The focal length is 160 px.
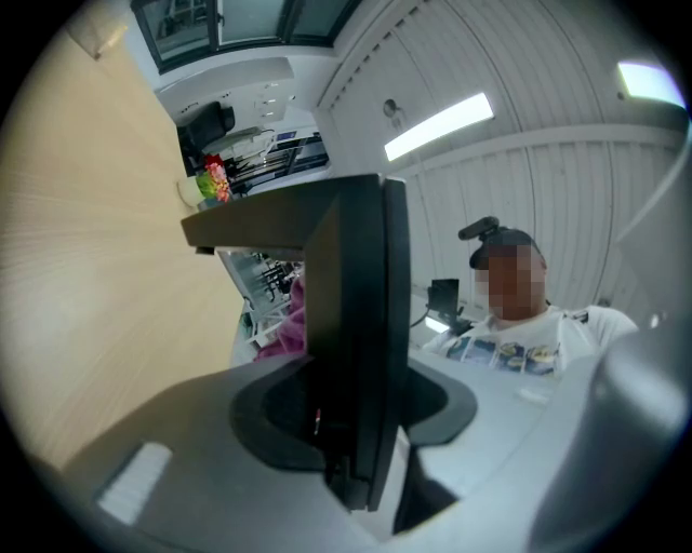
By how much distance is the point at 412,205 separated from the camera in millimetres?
2051

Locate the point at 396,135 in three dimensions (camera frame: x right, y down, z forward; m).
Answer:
(0.609, -1.730, 1.650)

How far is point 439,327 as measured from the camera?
212.5cm

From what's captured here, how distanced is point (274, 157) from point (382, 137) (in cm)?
388.8

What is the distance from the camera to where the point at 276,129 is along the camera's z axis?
7.881ft

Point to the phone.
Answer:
(443,298)

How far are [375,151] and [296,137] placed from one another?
2349 millimetres

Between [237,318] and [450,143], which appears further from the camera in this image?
[450,143]

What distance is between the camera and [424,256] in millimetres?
2306

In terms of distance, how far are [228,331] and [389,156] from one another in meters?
2.03

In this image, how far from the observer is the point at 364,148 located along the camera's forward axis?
7.166ft

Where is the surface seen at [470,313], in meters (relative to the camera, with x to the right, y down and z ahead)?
(1.593, 0.533, 1.792)

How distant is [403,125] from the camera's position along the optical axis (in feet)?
4.89

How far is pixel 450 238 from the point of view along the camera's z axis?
179.2 cm

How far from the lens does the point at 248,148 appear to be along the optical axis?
222.0cm

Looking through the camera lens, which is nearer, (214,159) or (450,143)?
(450,143)

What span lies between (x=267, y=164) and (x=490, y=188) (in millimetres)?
5672

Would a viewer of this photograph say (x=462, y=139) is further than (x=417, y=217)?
No
